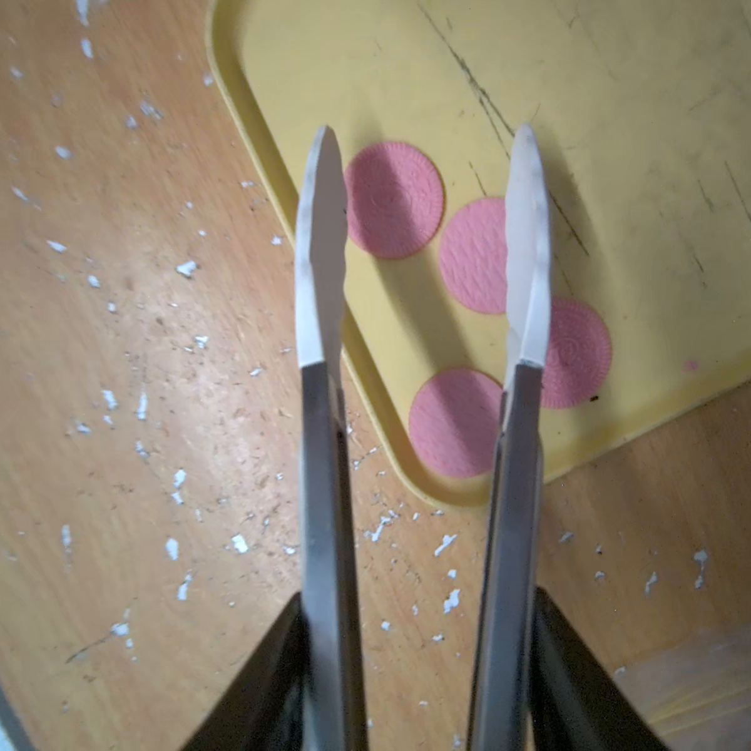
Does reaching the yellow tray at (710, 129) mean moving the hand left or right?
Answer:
The yellow tray at (710, 129)? right.
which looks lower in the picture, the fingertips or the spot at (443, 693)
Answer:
In the picture, the spot at (443, 693) appears lower than the fingertips.
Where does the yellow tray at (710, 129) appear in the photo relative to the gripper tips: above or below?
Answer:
The yellow tray at (710, 129) appears above the gripper tips in the photo.
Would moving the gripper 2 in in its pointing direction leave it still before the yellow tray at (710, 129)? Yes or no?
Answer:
Yes
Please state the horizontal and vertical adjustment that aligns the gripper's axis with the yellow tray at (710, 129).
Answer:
It's 4.8 in to the right and 3.7 in up.
